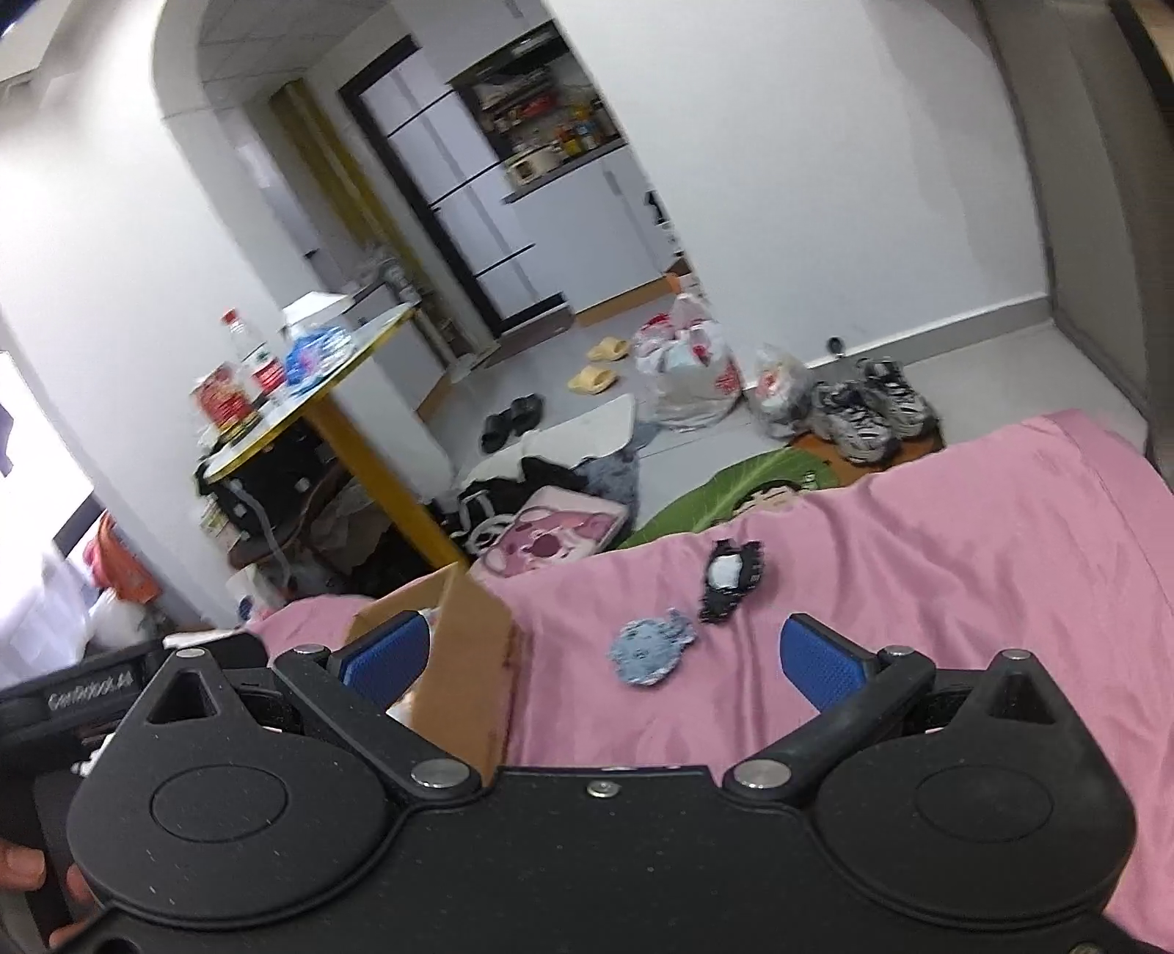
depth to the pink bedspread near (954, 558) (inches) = 12
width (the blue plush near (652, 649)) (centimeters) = 7
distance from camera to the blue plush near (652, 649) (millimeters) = 394
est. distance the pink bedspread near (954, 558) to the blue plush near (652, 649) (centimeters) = 23
